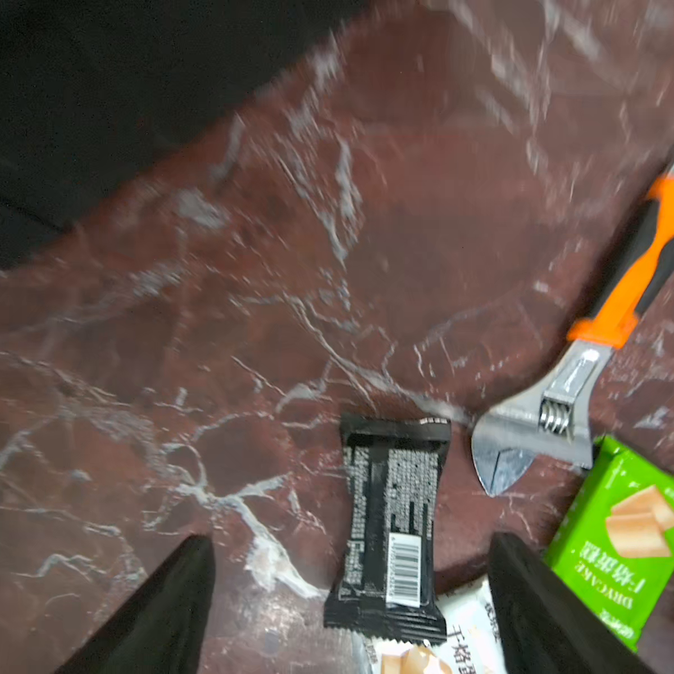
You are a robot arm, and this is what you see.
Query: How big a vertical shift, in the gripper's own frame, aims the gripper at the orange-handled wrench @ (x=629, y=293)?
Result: up: 22 mm
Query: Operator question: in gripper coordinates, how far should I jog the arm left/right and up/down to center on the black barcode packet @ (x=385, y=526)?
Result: right: 17 mm; down: 65 mm
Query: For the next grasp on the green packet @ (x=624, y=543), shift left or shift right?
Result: right
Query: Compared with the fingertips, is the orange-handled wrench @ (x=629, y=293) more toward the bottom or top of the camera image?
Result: top
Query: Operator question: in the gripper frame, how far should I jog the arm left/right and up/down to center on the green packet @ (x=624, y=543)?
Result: right: 124 mm; down: 68 mm
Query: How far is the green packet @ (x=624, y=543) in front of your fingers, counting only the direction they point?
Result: 50 mm
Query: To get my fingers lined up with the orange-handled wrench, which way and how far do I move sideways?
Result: right: 136 mm
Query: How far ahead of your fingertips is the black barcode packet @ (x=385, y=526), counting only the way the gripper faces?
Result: 56 mm
